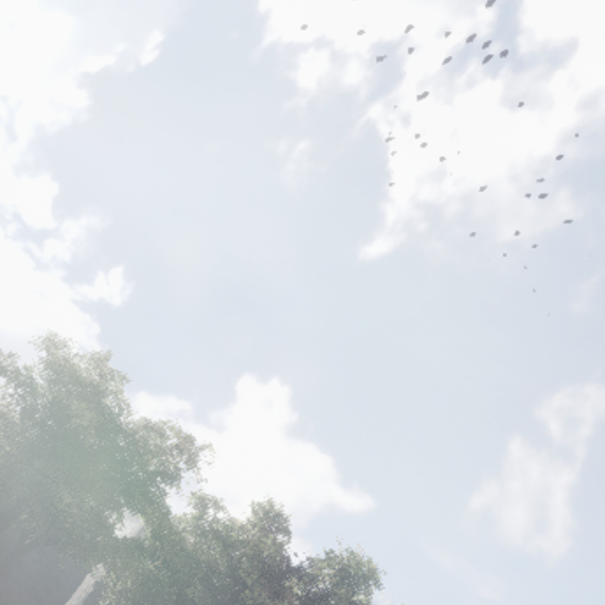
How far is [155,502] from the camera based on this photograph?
17.6 metres

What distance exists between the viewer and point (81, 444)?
1614 cm

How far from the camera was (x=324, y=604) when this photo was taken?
574 inches

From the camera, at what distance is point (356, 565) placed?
15.2 metres

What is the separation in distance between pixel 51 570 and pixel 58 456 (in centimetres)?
1097

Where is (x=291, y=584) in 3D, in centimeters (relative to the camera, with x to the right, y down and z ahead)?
(-41, 704, 1409)

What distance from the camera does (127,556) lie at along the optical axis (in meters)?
17.0

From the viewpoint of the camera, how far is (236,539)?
599 inches

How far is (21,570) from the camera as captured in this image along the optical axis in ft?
73.8

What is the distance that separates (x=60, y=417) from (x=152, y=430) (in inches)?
180

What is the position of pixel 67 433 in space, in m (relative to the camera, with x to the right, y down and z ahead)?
(-7.07, 3.90, 15.93)

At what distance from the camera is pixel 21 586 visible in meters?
22.4

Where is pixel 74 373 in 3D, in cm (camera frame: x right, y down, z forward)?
(-696, 215, 1620)

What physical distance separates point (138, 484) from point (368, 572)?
24.6ft

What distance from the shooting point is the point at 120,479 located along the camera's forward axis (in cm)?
1701
